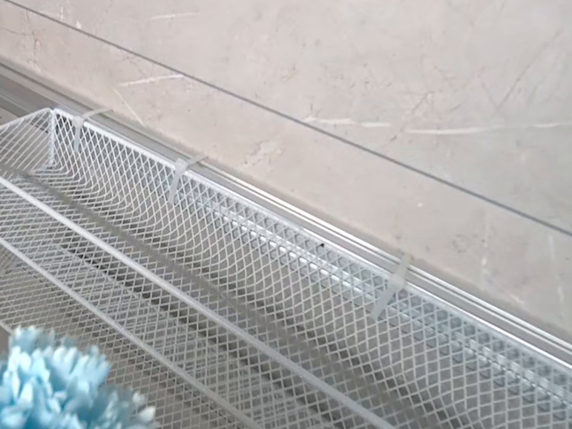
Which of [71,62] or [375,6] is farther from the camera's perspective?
[71,62]

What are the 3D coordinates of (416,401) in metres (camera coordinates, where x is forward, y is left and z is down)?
(0.351, -0.076, 0.112)

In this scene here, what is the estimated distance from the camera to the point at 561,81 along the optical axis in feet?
0.95

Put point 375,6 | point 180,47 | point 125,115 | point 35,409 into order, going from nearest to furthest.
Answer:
point 35,409 → point 375,6 → point 180,47 → point 125,115

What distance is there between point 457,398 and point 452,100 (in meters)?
0.16

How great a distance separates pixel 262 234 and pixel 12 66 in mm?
277

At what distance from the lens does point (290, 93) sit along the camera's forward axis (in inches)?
13.21

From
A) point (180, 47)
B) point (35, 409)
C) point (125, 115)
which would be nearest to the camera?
point (35, 409)

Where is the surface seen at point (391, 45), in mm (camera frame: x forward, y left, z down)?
(308, -52, -86)

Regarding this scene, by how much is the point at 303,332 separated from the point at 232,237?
3.12 inches

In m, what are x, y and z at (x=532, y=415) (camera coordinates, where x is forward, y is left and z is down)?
(0.326, -0.128, 0.105)

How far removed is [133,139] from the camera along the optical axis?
360 mm

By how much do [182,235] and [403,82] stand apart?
173mm

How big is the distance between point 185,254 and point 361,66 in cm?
17.0

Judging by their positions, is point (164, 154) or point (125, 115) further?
point (125, 115)

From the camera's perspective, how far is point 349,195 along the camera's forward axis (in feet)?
1.13

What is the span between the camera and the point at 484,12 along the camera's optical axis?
0.954ft

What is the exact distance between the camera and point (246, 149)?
14.11 inches

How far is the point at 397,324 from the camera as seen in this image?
1.113ft

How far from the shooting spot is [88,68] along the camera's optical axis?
0.39m

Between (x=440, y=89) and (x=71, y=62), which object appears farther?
(x=71, y=62)

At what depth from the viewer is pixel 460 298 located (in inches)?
12.93

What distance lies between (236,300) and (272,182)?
0.282ft
